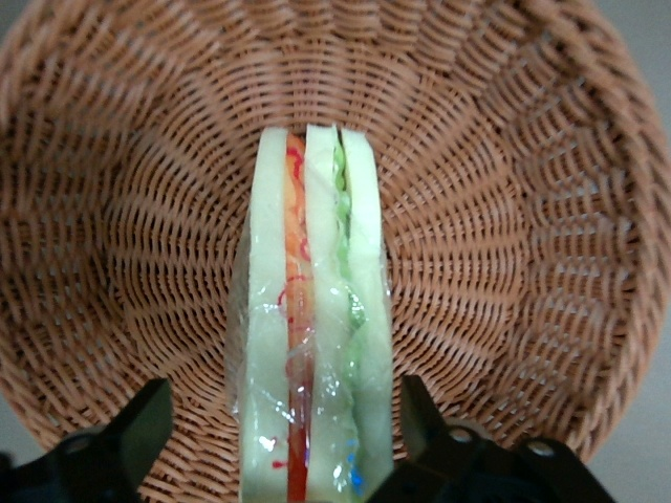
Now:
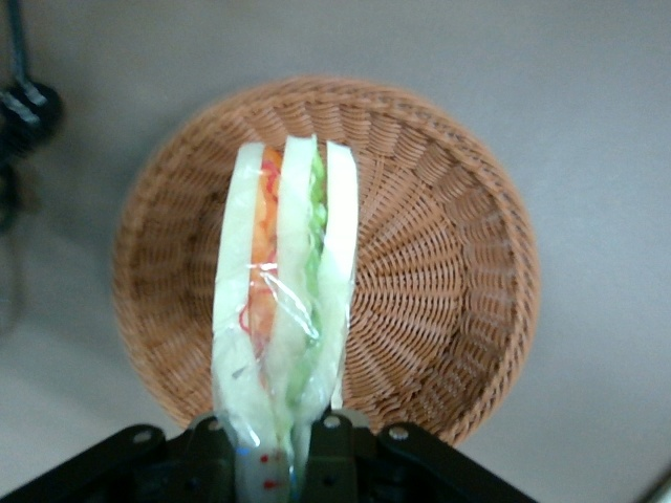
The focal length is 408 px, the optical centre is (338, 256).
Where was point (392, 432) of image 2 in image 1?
on the gripper
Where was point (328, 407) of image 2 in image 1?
on the gripper
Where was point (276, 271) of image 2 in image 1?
moved
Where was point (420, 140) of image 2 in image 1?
[510, 36]
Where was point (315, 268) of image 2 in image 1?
moved
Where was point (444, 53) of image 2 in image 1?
out of view
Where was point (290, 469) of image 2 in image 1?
moved
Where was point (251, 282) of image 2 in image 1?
moved
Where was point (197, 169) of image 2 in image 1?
[129, 38]
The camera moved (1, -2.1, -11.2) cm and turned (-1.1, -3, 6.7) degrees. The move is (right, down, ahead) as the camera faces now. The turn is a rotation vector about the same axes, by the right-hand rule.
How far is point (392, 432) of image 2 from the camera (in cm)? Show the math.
In image 1: it moves with the camera, so can't triangulate
Estimated depth ~ 11.0 cm
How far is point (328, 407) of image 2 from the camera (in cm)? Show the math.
In image 1: it moves with the camera, so can't triangulate
Estimated depth ~ 12.3 cm
